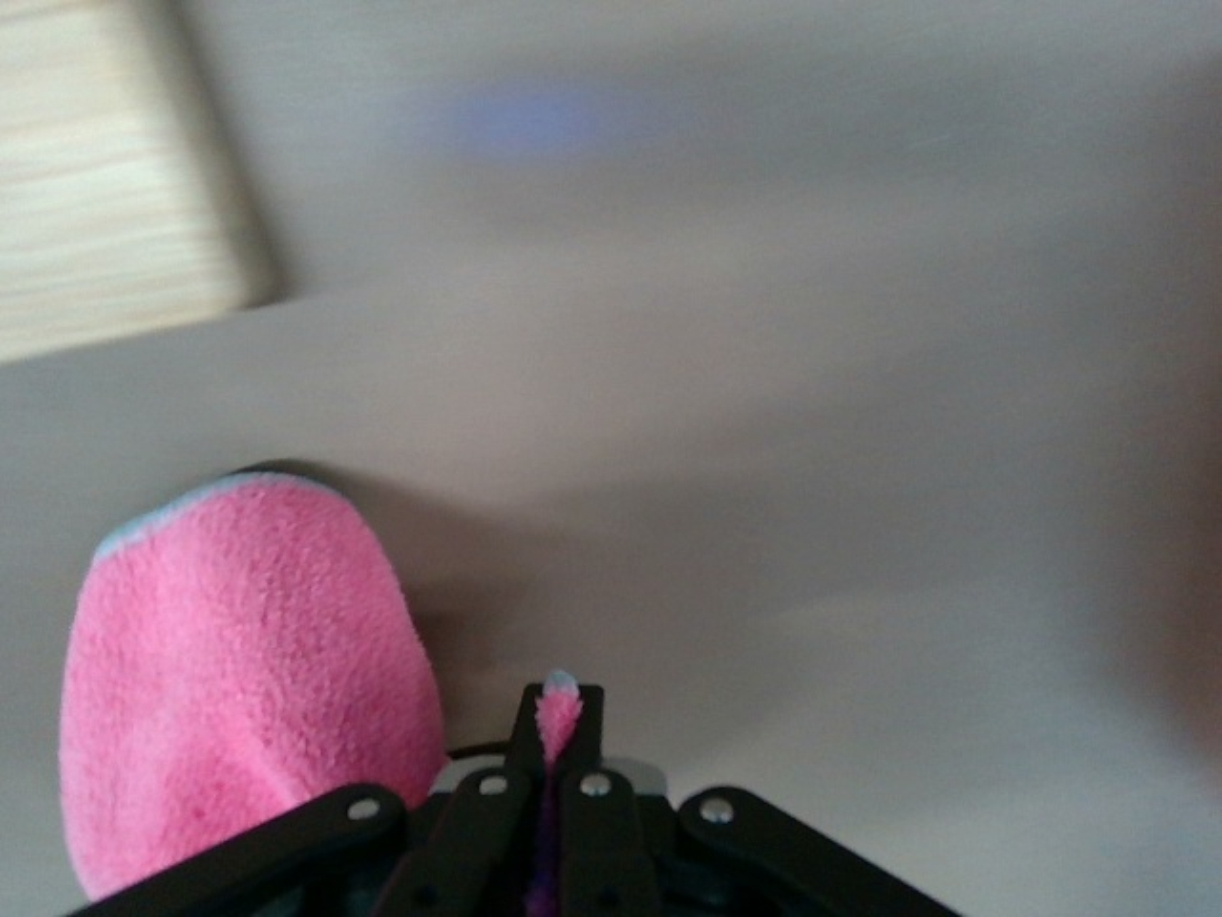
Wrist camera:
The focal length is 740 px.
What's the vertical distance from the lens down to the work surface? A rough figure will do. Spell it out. sixteen centimetres
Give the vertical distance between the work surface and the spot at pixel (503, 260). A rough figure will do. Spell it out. zero centimetres
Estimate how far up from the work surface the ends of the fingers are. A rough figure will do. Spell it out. four centimetres
